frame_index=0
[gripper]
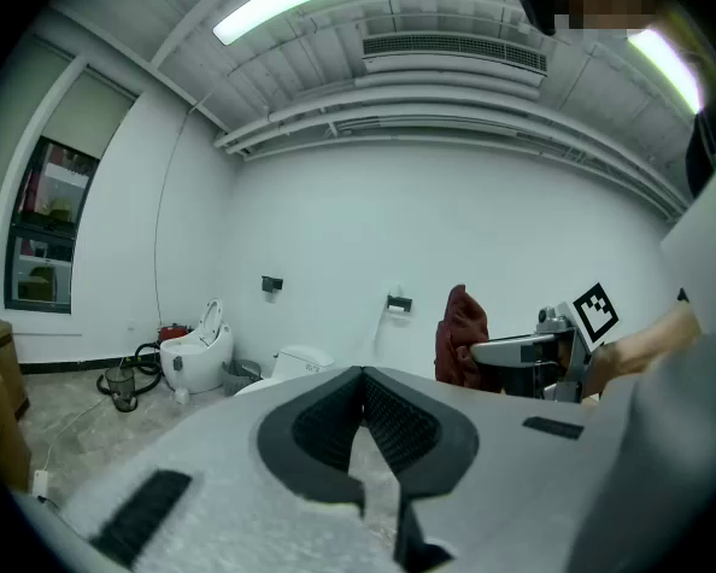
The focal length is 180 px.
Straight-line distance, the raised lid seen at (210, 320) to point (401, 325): 5.7 ft.
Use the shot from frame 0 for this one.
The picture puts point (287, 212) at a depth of 5.4 ft.
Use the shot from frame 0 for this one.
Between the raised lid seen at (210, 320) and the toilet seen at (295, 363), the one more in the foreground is the toilet.
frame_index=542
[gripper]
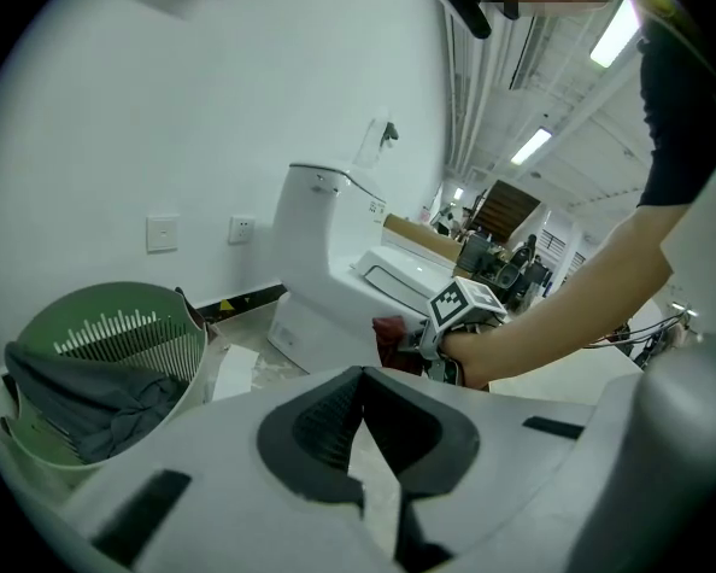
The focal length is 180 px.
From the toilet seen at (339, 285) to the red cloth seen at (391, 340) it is 0.5 ft.
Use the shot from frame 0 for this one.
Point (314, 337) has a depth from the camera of 4.9 ft.
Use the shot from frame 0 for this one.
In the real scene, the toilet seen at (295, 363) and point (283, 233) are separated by 3.9 ft, point to point.
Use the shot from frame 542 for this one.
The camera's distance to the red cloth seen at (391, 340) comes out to 1.1 ft.
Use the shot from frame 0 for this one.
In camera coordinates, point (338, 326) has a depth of 4.7 ft.
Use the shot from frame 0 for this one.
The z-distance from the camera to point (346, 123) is 4.4 ft.
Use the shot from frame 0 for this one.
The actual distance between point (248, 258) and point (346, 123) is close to 5.5 ft.
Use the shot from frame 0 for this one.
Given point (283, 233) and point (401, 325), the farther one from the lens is point (283, 233).
